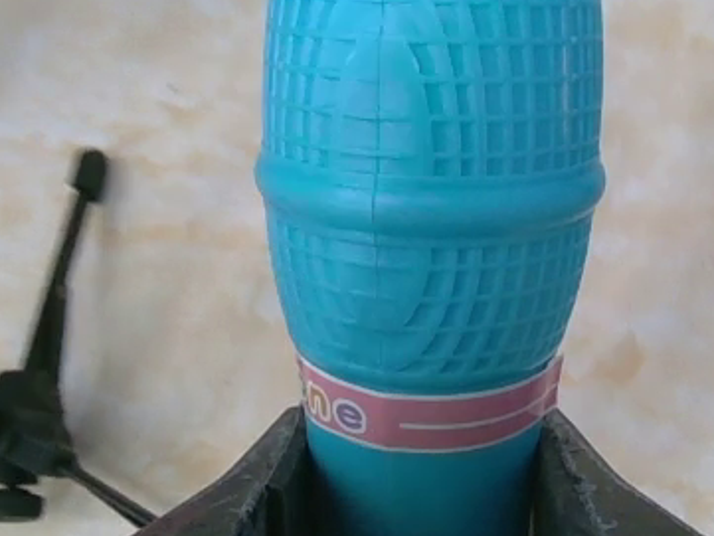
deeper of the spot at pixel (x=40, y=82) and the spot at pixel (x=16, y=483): the spot at pixel (x=40, y=82)
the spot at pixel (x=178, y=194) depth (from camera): 371 millimetres
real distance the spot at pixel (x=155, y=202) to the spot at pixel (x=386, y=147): 289 millimetres
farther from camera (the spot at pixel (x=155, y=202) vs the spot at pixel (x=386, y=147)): the spot at pixel (x=155, y=202)
